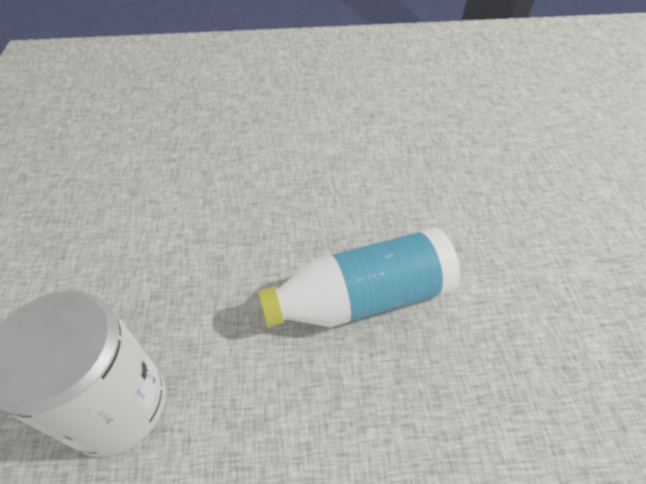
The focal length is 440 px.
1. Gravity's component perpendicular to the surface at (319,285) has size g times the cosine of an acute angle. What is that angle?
about 29 degrees
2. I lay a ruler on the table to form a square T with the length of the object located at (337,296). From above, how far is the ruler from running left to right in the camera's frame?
about 72 degrees
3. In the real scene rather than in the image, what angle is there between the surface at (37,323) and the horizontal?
about 0 degrees
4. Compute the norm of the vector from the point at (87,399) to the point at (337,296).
about 175 mm
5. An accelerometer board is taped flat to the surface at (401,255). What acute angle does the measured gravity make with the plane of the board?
about 85 degrees
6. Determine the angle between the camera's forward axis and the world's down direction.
about 37 degrees
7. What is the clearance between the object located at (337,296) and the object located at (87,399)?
about 87 mm
